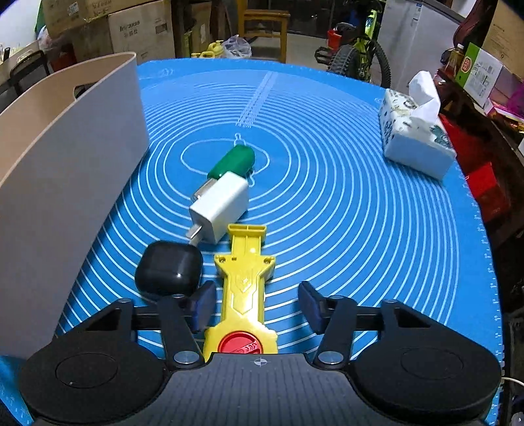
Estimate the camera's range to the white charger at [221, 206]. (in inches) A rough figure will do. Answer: Approx. 7 in.
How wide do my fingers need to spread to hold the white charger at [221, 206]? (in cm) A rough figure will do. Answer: Approx. 3 cm.
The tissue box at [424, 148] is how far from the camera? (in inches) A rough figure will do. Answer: Approx. 9 in.
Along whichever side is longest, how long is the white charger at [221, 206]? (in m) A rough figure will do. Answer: Approx. 0.06 m.
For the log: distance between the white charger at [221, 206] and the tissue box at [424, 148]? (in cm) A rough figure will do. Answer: Approx. 24 cm.
